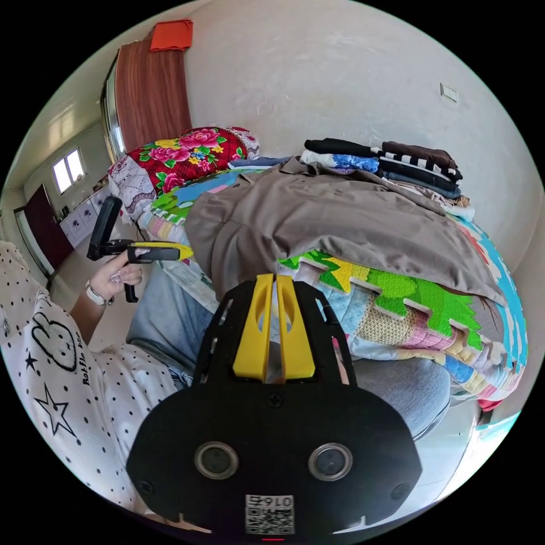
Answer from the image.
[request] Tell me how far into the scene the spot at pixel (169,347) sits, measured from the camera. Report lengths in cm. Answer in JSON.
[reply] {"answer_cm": 43.3}
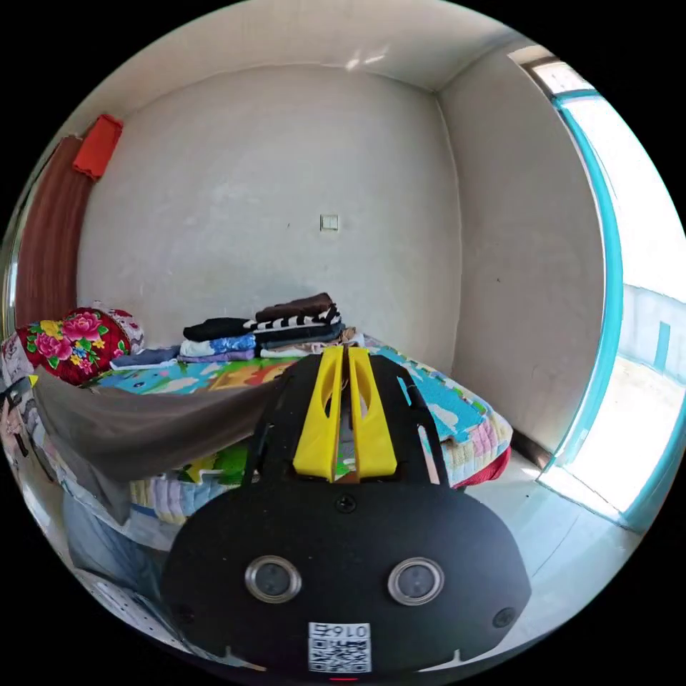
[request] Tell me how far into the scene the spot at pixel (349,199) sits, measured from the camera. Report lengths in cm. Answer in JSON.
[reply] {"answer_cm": 134.6}
